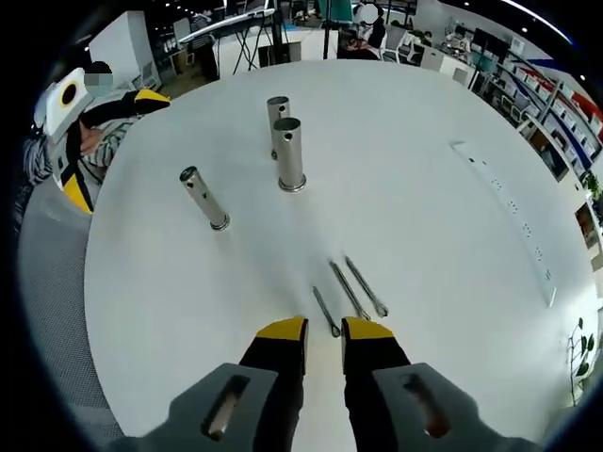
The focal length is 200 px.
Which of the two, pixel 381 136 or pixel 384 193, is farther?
pixel 381 136

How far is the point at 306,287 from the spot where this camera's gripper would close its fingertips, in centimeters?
2.6

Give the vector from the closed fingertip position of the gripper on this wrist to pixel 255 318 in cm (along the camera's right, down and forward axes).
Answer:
(-4.4, 0.0, 0.0)

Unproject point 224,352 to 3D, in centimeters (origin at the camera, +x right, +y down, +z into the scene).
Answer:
(-6.3, 8.7, 11.2)

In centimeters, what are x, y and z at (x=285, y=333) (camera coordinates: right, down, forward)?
(-1.4, 5.1, 8.9)

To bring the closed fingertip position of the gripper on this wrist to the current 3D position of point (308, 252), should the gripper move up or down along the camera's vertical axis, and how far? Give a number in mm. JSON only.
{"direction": "up", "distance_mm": 45}

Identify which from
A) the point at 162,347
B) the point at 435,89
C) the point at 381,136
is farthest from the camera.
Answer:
the point at 435,89

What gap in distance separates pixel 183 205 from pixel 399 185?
0.219 m

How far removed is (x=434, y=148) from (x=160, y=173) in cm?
36.5

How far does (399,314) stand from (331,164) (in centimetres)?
15.1

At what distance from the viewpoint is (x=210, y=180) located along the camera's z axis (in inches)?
7.24

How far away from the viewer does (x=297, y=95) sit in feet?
0.902

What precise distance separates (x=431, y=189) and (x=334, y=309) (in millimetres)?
157

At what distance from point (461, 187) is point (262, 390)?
0.260 m

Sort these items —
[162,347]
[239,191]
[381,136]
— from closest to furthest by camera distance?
[162,347], [239,191], [381,136]

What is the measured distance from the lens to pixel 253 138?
21.5 cm

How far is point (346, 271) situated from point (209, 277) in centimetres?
10.5

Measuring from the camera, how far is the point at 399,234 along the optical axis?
0.158 m

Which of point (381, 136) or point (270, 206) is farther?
point (381, 136)

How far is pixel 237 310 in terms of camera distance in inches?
5.03

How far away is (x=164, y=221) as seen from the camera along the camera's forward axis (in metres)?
0.161

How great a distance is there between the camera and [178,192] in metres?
0.178

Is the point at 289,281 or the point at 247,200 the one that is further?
the point at 247,200

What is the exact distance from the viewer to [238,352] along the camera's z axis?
0.113 m

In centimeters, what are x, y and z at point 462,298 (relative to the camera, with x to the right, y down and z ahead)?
(12.8, 5.8, 13.0)

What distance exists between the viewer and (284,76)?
1.078 feet

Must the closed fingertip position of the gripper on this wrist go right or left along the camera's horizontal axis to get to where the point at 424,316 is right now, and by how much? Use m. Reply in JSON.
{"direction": "right", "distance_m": 0.080}
